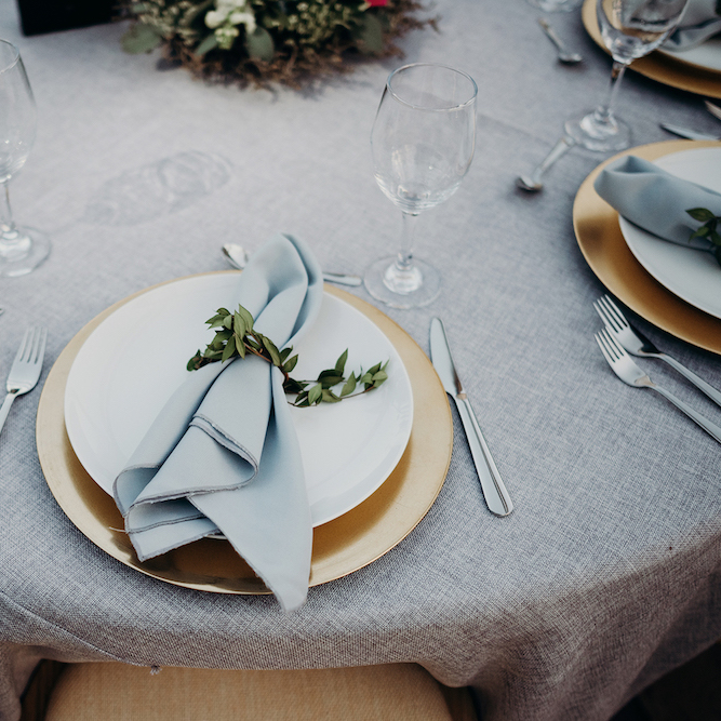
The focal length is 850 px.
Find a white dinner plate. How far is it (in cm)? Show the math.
Position in the image: (158, 368)
Edges: (74, 364), (411, 419)
Size in pixels = sqrt((411 - 74)^2 + (419 - 364)^2) = 341 px
Physical size: about 27.7 cm
Distance = focal length * physical size / size in pixels = 850 * 27.7 / 341 = 69.0 cm
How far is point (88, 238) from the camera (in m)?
0.890
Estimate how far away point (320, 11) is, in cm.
105.3
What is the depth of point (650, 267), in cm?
80.4
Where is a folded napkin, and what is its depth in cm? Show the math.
Position in the image: (234, 443)
Edges: (211, 534), (282, 236)
Size in pixels = sqrt((282 - 211)^2 + (534 - 236)^2) = 306 px
Physical size: about 22.0 cm
Distance = focal length * physical size / size in pixels = 850 * 22.0 / 306 = 61.1 cm
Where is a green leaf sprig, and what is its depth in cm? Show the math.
Position in the image: (284, 360)
Edges: (207, 323), (371, 390)
Size in pixels = sqrt((371 - 207)^2 + (390 - 323)^2) = 177 px
Physical size: about 14.0 cm
Distance = focal length * physical size / size in pixels = 850 * 14.0 / 177 = 67.2 cm
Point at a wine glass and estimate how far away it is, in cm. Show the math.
Position in the image: (419, 167)
Edges: (398, 307), (435, 65)
Size in pixels = sqrt((435 - 398)^2 + (307 - 65)^2) = 245 px
Physical size: about 21.7 cm
Distance = focal length * physical size / size in pixels = 850 * 21.7 / 245 = 75.3 cm
